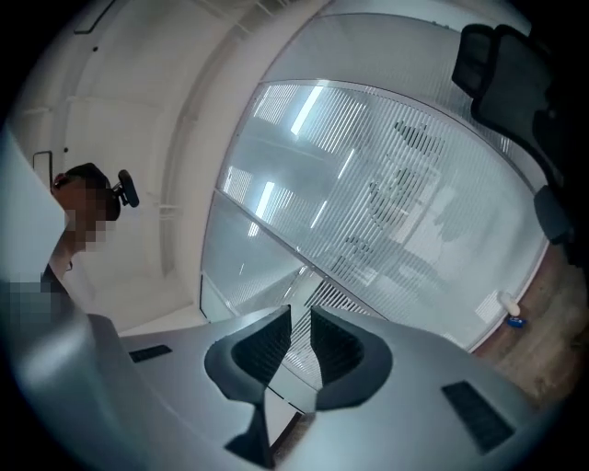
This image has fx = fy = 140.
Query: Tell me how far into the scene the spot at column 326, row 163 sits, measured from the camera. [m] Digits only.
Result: 0.602
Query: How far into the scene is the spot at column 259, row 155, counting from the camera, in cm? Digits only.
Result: 77.8
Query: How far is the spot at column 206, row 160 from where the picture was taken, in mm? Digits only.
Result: 1038
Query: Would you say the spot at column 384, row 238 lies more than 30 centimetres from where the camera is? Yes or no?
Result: Yes.
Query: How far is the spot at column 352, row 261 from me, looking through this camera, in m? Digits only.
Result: 0.600
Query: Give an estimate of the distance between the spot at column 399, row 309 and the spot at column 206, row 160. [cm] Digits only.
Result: 173.3
